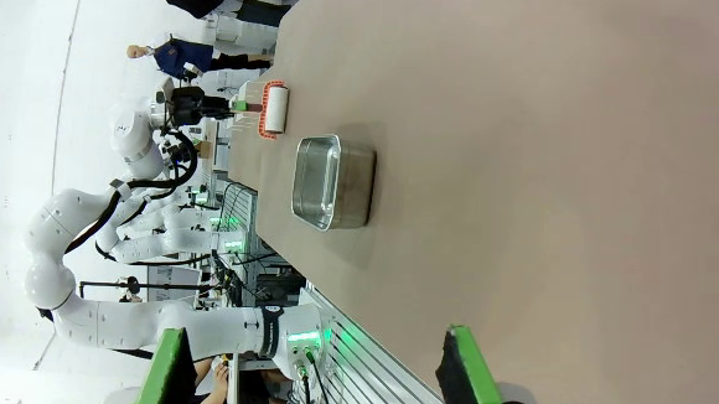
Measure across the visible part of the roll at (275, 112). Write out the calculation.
Real span ≈ 10.9 cm
Endpoints: (273, 132), (279, 85)
Span in the image = sqrt((279 - 273)^2 + (132 - 85)^2) = 47 px
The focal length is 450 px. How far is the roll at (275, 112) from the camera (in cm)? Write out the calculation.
Distance = focal length * real span / span in the image = 450 * 10.9 / 47 = 104.4 cm
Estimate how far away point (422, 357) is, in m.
0.452
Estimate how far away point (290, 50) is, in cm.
102.1
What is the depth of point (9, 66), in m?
3.255
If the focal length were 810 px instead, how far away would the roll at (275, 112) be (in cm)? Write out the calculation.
Distance = focal length * real span / span in the image = 810 * 10.9 / 47 = 187.9 cm
